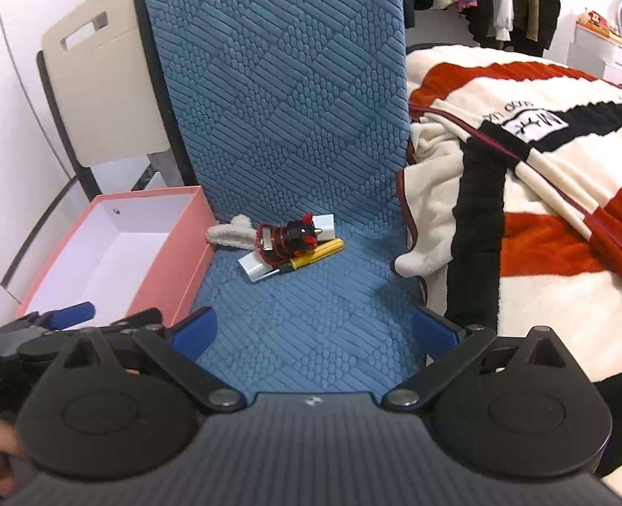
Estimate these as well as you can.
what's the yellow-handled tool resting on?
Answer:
the blue quilted cover
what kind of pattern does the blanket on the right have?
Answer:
it has wide stripes in cream, black and rusty orange.
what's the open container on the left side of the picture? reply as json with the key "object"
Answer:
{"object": "pink box"}
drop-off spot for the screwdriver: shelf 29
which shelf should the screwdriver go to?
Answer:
shelf 29
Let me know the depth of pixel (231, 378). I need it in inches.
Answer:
15.7 in
